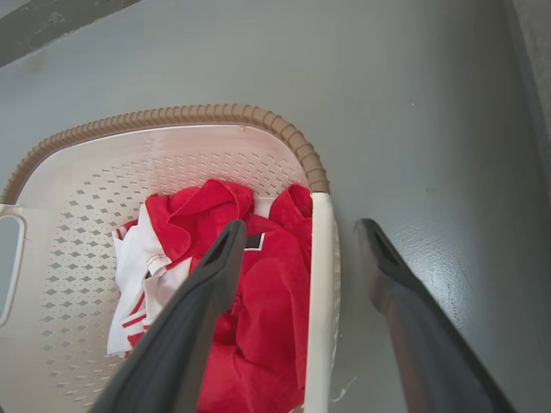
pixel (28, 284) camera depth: 9 inches
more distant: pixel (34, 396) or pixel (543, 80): pixel (34, 396)
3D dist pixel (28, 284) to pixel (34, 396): 4 inches
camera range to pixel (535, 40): 6 inches
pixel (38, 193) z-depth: 10 inches
